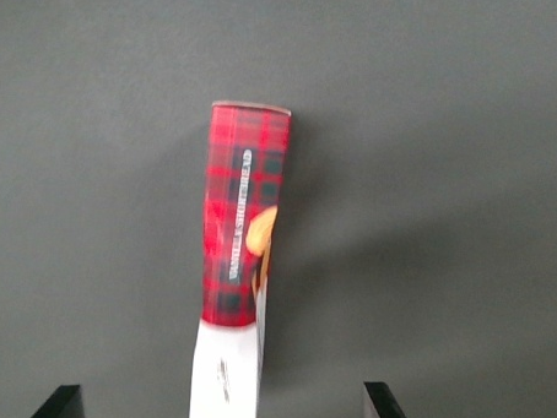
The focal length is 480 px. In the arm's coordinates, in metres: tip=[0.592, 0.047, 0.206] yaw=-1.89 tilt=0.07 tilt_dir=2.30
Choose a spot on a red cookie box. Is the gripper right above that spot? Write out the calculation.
Red cookie box: at (243, 266)
Where the gripper would land: (237, 290)
Error right in the picture: about 0.003 m
Error up in the picture: about 0.013 m
Picture right, in the arm's axes = (cos(yaw), sin(yaw)) = (cos(-1.89), sin(-1.89)) = (-0.314, -0.949)
Picture up, in the arm's axes = (-sin(yaw), cos(yaw)) = (0.949, -0.314)
Move = error right * picture right + error up * picture up = 0.003 * (-0.314, -0.949) + 0.013 * (0.949, -0.314) = (0.011, -0.007) m
New position = tip + move = (0.592, 0.047) + (0.011, -0.007) = (0.603, 0.040) m
Length of the move = sqrt(0.011^2 + (-0.007)^2) = 0.013 m
Lined up (within 0.02 m)? 0.013 < 0.02, so yes
